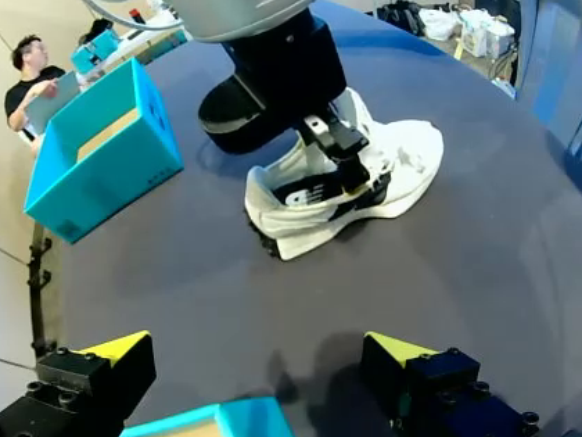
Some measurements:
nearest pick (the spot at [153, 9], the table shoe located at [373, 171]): the table shoe located at [373, 171]
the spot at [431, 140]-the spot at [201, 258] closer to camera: the spot at [431, 140]
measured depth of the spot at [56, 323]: 1302 mm
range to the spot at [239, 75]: 207 mm
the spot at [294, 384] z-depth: 295 mm
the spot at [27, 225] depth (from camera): 1632 mm
